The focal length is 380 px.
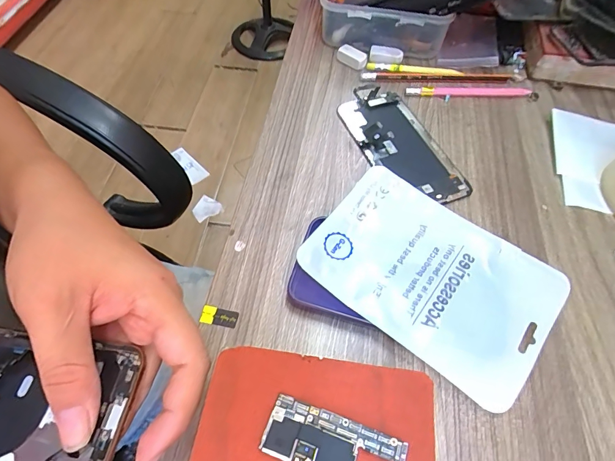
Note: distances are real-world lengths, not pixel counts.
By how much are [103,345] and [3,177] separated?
0.470 ft

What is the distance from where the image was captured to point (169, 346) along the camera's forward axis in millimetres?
194

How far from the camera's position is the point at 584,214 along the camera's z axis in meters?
0.308

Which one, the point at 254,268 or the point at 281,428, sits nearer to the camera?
the point at 281,428

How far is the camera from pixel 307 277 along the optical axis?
0.832ft

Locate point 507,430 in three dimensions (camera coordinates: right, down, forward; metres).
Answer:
(0.118, 0.118, 0.223)

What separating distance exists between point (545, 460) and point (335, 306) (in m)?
0.146

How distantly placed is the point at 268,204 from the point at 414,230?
4.58 inches

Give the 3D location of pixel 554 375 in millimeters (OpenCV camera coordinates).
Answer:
(157, 92, 239)

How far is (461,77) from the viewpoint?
0.387 meters

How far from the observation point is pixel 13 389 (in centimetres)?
19.9

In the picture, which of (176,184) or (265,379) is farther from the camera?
(176,184)

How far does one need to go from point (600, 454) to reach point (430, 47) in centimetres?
37.7

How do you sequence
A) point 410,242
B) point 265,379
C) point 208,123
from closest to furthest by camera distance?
1. point 265,379
2. point 410,242
3. point 208,123

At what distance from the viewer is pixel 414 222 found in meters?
0.281

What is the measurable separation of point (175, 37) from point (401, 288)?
183.8 cm

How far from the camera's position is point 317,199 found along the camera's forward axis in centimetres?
30.8

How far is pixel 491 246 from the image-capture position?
268mm

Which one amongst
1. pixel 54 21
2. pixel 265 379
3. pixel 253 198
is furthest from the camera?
pixel 54 21

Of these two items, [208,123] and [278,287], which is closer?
[278,287]

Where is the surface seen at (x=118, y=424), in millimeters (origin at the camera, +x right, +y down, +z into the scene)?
(-93, 95, 185)

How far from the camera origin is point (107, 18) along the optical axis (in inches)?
67.21

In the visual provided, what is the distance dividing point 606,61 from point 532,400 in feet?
1.058
